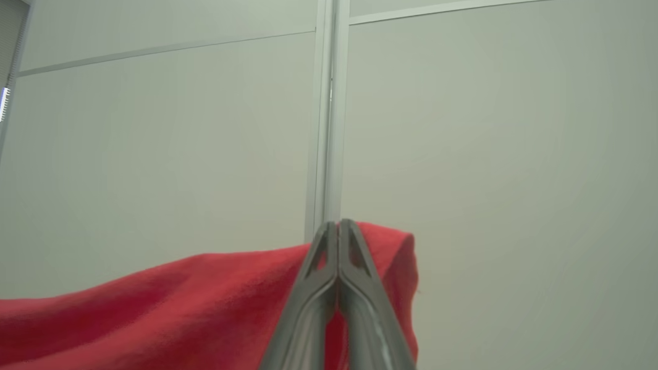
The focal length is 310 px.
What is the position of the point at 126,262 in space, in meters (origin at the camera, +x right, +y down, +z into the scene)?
(-0.482, 0.183, 0.709)

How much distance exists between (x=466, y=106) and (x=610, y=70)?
230 mm

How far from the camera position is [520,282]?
47.7 cm

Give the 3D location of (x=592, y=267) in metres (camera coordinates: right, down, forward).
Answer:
(0.405, 0.126, 0.451)

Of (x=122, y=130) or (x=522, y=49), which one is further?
(x=122, y=130)

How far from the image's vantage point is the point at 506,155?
51.6cm

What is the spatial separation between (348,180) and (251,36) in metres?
0.409

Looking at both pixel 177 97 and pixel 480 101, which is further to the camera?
pixel 177 97

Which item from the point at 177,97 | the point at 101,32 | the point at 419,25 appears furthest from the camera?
the point at 101,32

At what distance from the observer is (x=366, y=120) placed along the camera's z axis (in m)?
0.598

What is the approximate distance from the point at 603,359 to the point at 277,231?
0.577 metres

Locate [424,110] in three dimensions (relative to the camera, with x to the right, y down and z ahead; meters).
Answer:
(0.175, -0.137, 0.568)

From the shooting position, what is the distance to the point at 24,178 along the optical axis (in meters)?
0.852

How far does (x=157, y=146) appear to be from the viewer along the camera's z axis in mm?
734

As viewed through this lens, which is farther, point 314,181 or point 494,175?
point 314,181

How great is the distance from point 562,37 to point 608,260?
37.8cm

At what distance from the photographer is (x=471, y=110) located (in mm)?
545

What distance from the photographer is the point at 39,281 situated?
77.2 centimetres

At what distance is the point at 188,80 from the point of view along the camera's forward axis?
73.6 centimetres

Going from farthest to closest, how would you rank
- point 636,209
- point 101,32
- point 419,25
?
point 101,32, point 419,25, point 636,209

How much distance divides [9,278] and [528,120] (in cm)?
130.9

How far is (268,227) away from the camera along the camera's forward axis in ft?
2.044

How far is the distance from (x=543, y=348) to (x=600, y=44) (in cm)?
50.8
